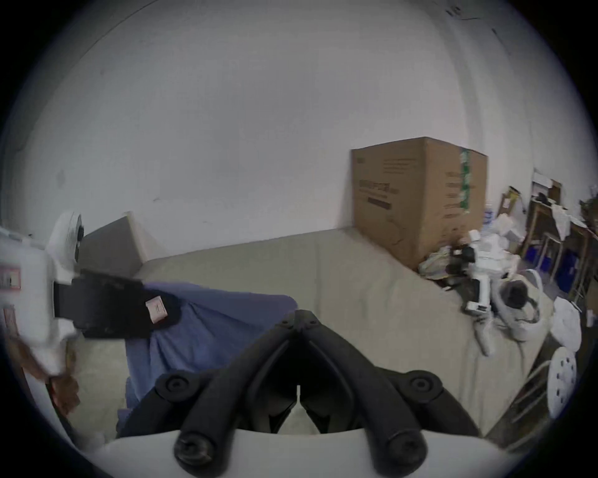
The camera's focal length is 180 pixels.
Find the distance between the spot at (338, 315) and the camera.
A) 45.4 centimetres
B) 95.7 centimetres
A
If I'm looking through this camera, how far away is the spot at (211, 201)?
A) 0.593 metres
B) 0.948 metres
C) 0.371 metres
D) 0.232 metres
B
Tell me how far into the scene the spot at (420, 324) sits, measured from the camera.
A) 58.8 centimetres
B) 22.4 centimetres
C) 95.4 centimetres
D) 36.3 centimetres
D
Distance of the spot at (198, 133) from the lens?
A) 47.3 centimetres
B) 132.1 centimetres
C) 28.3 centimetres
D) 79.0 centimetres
D
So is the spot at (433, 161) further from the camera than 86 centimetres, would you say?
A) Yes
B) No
B
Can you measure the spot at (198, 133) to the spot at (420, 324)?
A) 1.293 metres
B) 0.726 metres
A
